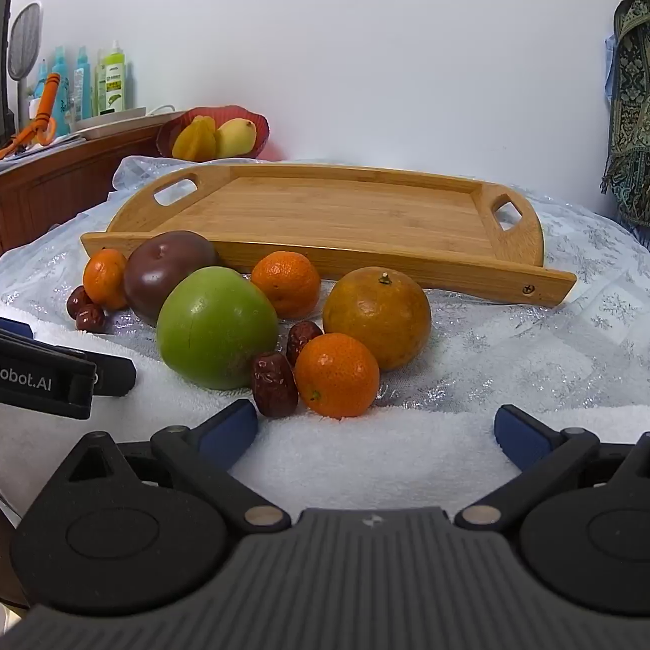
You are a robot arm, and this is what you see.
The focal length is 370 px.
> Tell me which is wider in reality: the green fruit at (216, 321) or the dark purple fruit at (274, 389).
green fruit
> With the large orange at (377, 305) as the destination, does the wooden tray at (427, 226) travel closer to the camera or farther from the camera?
closer
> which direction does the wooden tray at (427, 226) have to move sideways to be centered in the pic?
left
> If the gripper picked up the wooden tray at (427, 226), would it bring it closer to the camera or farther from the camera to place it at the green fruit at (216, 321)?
closer
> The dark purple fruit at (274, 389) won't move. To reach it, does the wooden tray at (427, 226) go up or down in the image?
down
